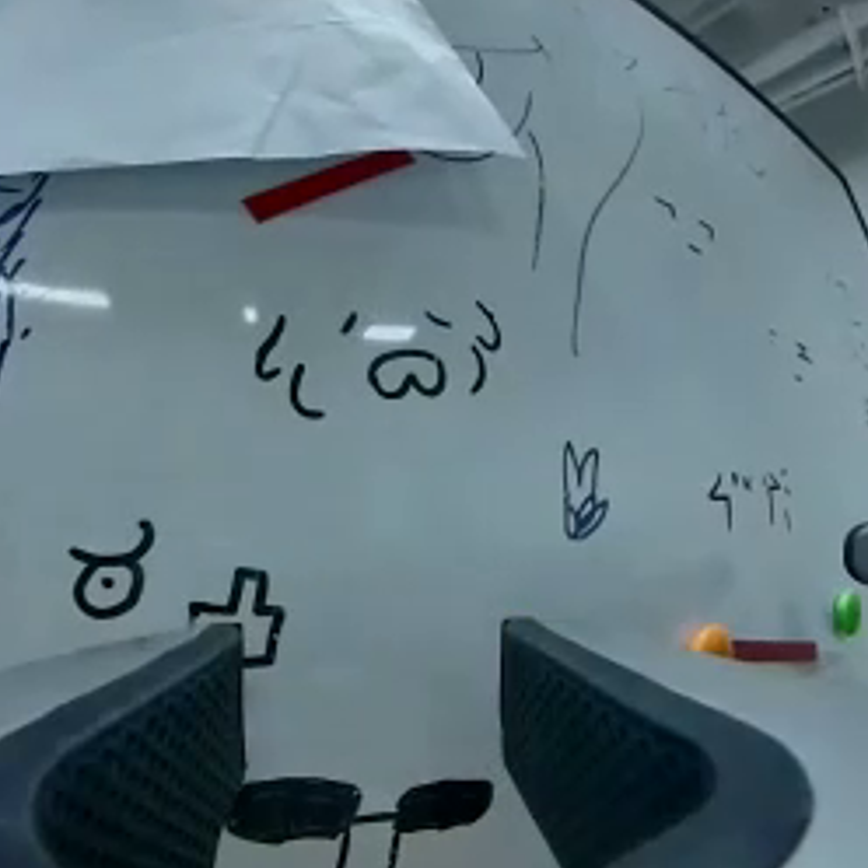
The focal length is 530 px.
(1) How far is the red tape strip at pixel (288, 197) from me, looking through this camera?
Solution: around 180 mm
